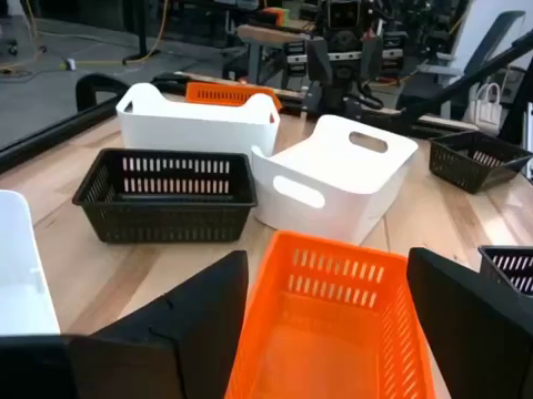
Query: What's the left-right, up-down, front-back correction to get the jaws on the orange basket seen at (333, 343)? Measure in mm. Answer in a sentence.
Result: To land the fingertips on the orange basket seen at (333, 343), translate the gripper 20 millimeters to the right, 143 millimeters down and 130 millimeters forward.
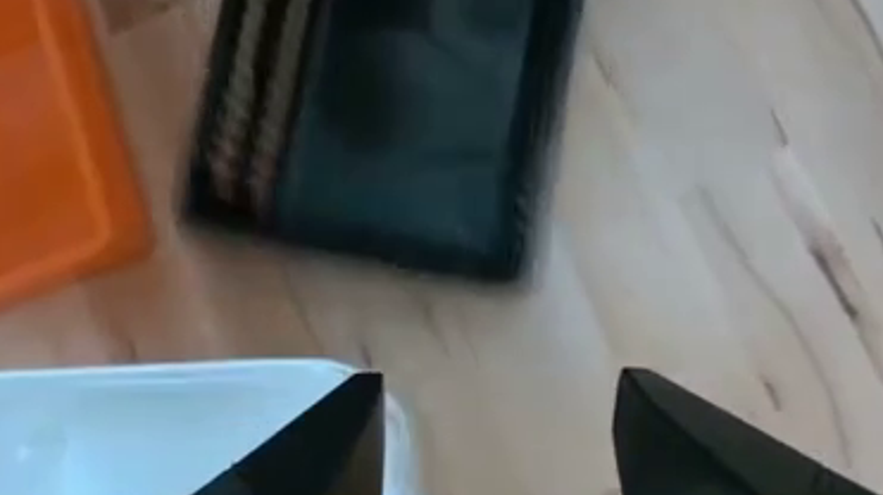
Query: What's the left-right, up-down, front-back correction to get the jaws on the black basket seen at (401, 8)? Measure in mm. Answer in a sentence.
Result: To land the fingertips on the black basket seen at (401, 8), translate the gripper 19 millimeters to the left, 46 millimeters up and 218 millimeters forward.
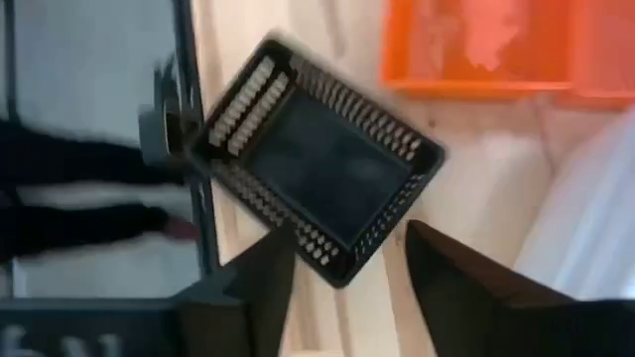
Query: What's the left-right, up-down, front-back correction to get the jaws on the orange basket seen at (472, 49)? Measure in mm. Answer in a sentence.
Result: To land the fingertips on the orange basket seen at (472, 49), translate the gripper 112 millimeters to the right, 64 millimeters up and 181 millimeters forward.
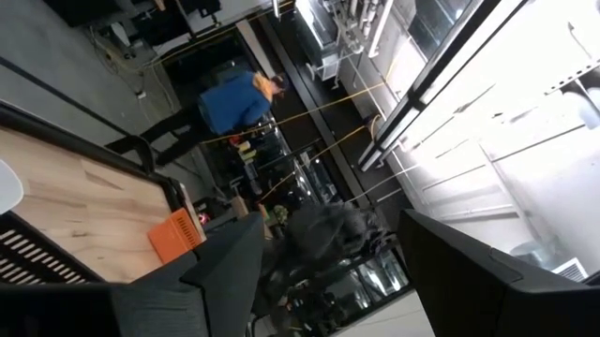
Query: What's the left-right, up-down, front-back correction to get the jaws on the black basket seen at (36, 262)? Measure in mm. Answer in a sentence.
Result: To land the fingertips on the black basket, translate the gripper 287 millimeters to the left, 139 millimeters down and 162 millimeters forward.
